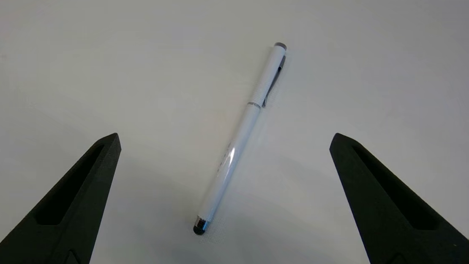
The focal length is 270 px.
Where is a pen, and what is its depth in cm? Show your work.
Location: (238, 135)
Edges: (197, 234), (283, 44)
Apparent span = √((283 − 197)² + (234 − 44)²) = 209 px
Actual span ≈ 15.4 cm
Distance from the camera = focal length × actual span / apparent span = 270 × 15.4 / 209 = 19.9 cm
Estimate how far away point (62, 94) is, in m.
0.221
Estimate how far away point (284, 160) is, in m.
0.192
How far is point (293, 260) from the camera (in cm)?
17.8
